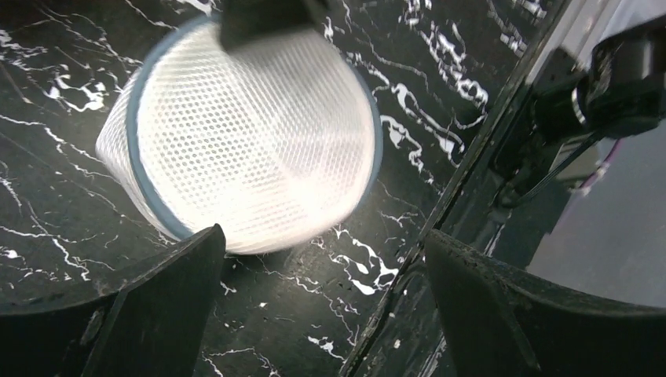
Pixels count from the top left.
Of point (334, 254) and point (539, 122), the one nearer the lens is point (334, 254).
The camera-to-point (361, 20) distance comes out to 0.359 meters.
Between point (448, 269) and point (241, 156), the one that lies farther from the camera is point (241, 156).
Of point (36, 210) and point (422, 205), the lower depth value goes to point (36, 210).
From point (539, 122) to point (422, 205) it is 0.179 meters.
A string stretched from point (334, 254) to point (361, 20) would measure 0.247 meters.
